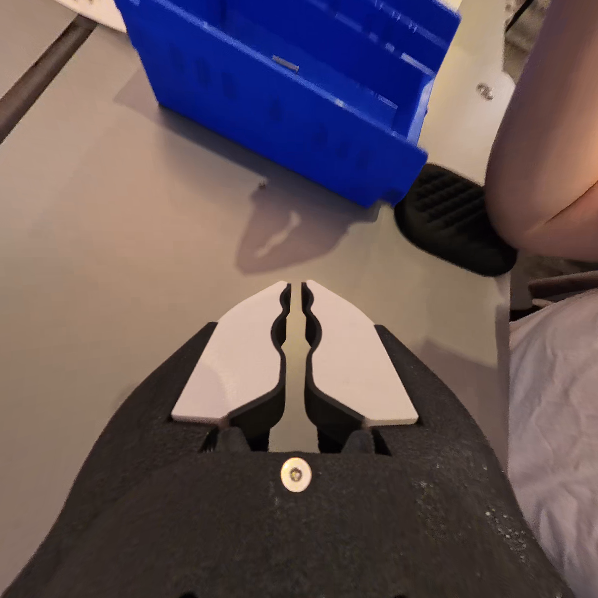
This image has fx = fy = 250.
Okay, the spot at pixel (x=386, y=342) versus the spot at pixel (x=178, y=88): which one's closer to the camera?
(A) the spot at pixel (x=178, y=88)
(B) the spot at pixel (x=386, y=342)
B
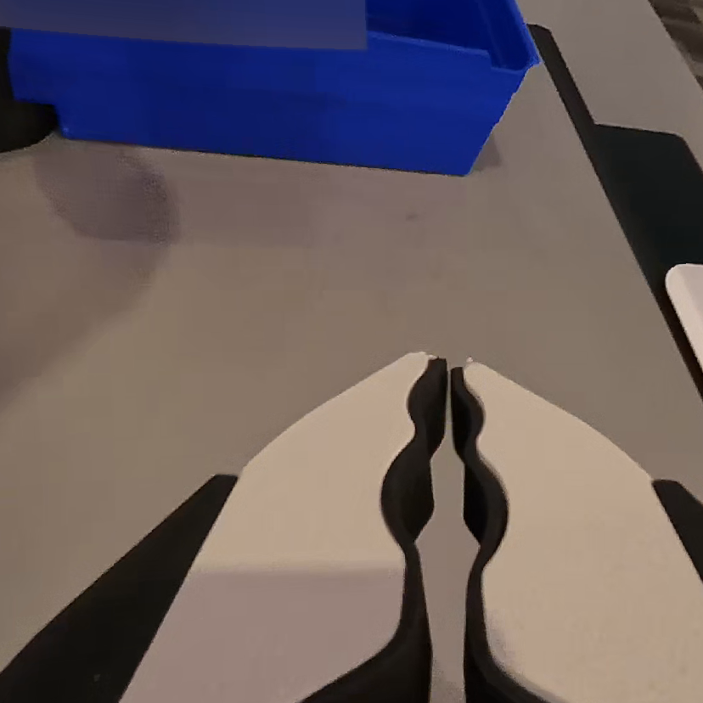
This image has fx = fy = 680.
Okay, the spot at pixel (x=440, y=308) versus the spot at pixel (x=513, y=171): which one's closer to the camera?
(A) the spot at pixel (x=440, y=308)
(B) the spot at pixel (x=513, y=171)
A
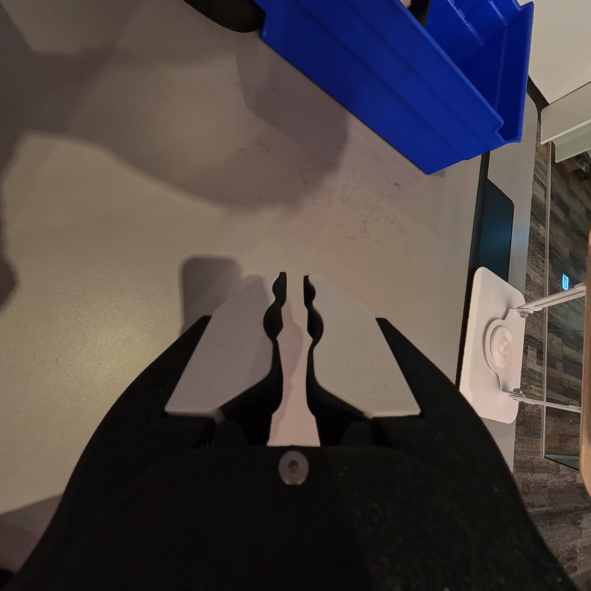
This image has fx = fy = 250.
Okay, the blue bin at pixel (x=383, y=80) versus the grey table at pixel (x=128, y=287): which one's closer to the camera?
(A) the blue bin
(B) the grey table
B
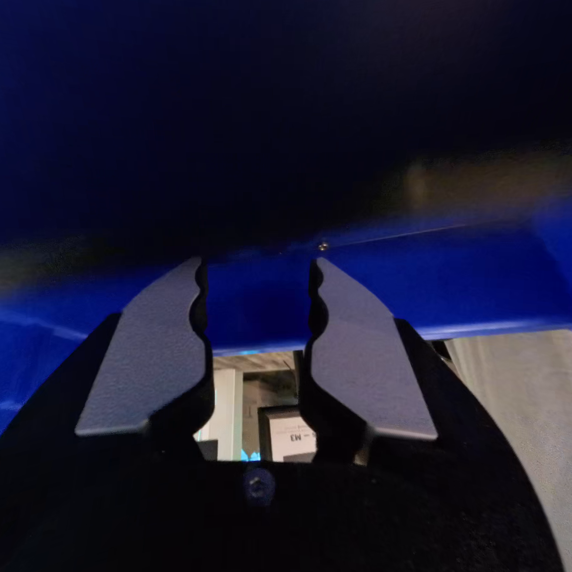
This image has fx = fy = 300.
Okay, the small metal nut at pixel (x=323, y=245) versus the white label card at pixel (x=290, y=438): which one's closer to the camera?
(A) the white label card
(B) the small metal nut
B
